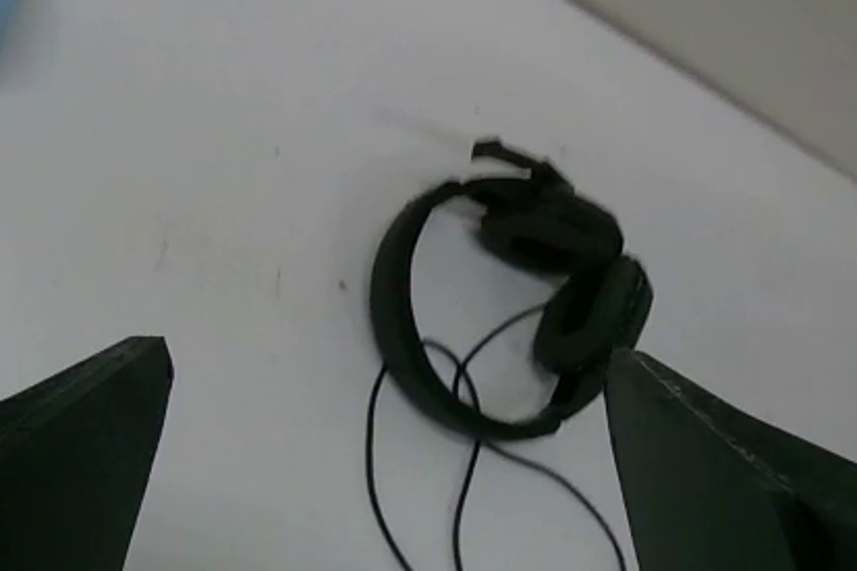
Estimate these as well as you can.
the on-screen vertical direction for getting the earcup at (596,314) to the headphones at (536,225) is up
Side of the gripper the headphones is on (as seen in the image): right
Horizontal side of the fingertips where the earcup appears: right
